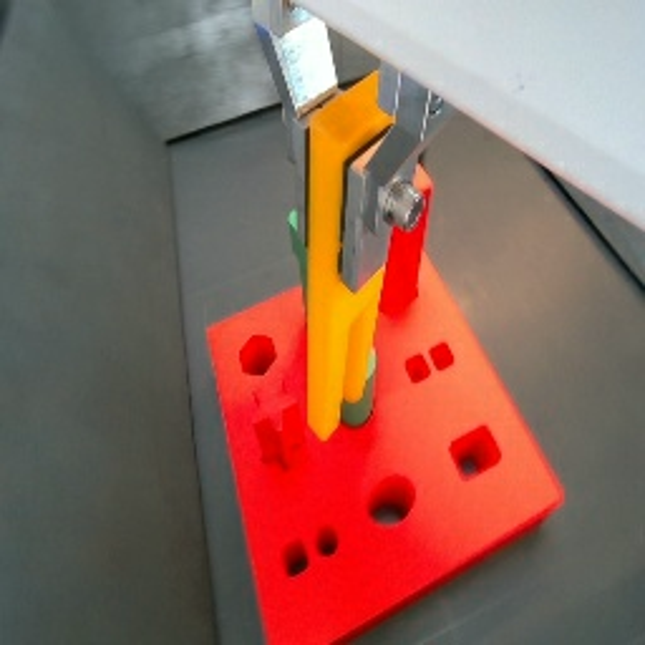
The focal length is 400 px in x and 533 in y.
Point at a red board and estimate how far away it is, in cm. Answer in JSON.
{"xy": [343, 532], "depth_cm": 29.2}
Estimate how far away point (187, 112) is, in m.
0.617
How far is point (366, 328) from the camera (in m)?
0.192
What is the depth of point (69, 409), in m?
0.308
